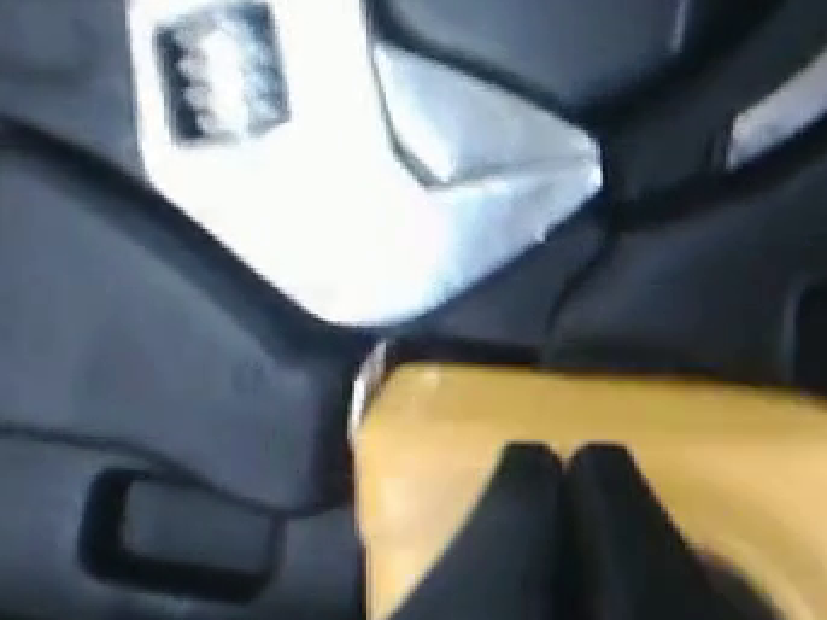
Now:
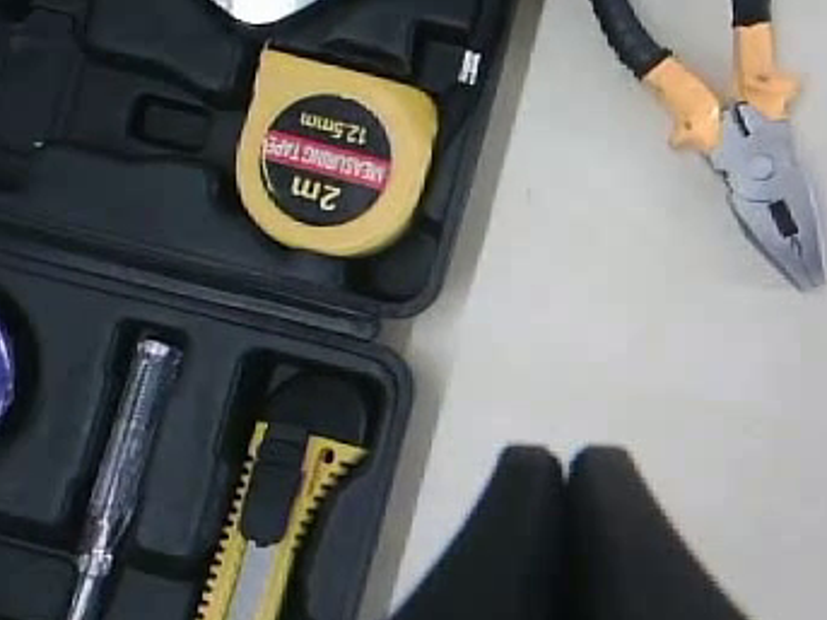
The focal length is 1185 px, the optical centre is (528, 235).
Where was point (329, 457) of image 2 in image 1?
out of view
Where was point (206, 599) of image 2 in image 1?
out of view
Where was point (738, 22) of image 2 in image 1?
out of view
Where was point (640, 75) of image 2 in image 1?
out of view
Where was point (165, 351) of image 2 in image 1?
out of view
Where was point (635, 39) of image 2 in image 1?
out of view
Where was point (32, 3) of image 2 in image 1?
out of view
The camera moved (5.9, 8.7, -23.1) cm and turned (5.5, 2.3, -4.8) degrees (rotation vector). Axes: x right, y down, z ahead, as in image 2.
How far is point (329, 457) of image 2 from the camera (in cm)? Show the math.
Match in image 1: out of view, so can't triangulate
Estimated depth ≈ 36.6 cm
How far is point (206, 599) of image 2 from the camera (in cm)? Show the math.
Match in image 1: out of view, so can't triangulate
Estimated depth ≈ 35.9 cm
